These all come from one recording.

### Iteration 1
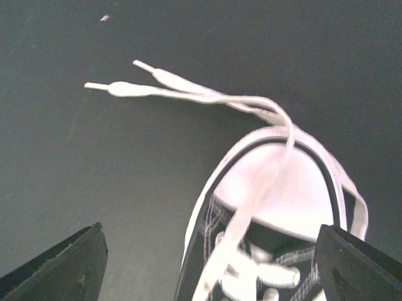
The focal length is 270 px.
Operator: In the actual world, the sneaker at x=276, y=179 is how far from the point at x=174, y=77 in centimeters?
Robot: I get 10.6 centimeters.

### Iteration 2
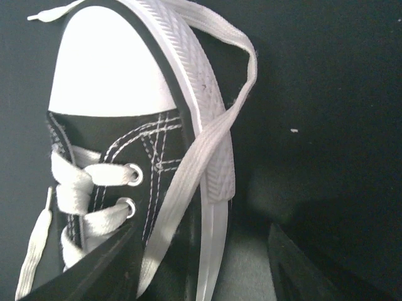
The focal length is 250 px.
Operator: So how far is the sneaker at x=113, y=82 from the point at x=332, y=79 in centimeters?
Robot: roughly 8.3 centimeters
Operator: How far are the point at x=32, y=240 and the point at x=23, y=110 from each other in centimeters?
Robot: About 10.1 centimeters apart.
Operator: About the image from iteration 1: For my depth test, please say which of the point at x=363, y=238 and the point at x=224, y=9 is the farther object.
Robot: The point at x=224, y=9 is more distant.
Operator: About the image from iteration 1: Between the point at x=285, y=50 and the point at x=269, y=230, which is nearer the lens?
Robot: The point at x=269, y=230, I think.

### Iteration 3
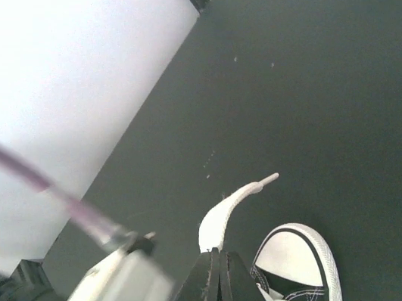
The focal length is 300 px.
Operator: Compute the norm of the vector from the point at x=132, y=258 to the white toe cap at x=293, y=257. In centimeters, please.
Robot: 20.5 centimeters
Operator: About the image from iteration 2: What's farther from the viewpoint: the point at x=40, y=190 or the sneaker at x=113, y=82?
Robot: The point at x=40, y=190 is further.
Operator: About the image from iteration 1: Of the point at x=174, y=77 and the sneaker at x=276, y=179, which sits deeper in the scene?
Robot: The more distant is the point at x=174, y=77.
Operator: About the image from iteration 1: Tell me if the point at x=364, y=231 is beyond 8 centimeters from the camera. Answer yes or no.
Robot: Yes.
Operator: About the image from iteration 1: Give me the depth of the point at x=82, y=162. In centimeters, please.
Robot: Close to 20.0 centimeters.
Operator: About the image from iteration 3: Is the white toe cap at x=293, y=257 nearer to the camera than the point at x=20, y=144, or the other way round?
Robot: The nearer one is the white toe cap at x=293, y=257.
